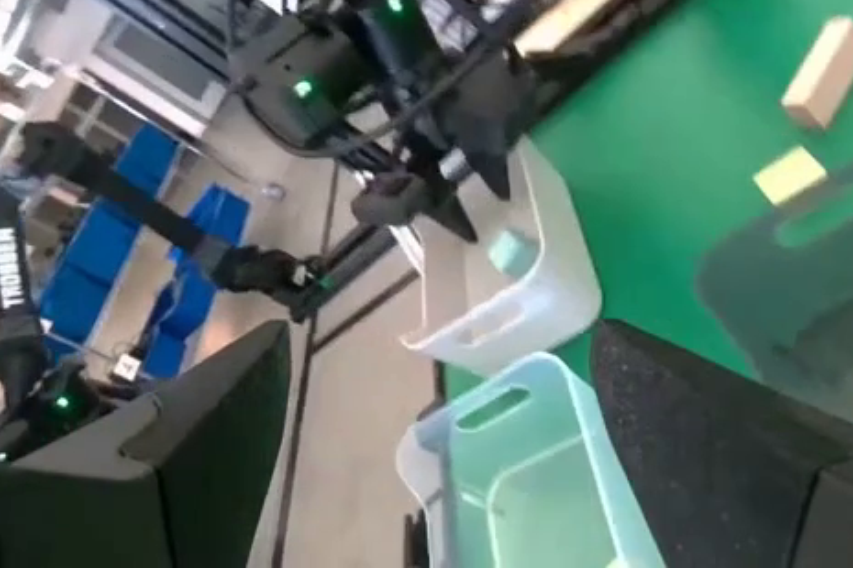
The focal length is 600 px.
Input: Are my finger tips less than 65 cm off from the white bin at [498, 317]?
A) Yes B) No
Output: A
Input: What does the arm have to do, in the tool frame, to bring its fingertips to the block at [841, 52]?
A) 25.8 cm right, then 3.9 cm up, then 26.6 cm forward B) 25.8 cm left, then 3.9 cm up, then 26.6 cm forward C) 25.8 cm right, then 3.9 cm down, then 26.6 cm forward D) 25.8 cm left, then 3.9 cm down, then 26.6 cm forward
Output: A
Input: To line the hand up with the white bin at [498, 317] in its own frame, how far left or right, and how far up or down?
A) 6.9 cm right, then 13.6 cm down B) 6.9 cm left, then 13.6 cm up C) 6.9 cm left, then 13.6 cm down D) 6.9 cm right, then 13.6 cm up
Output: A
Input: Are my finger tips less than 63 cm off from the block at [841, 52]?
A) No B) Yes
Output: B
